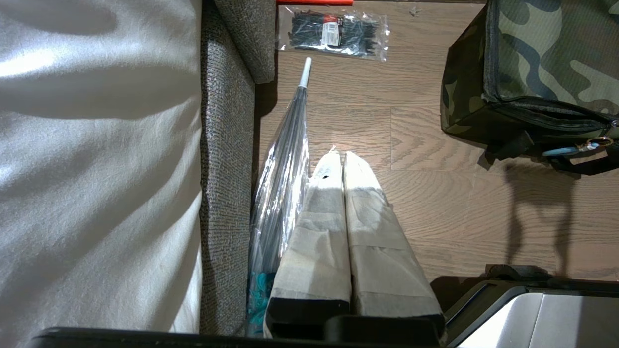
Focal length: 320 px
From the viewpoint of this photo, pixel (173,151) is 24 cm away.
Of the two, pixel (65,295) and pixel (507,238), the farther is pixel (507,238).
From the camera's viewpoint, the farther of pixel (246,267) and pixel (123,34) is pixel (246,267).
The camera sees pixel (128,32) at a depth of 19 cm.
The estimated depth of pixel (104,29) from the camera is 17 cm.
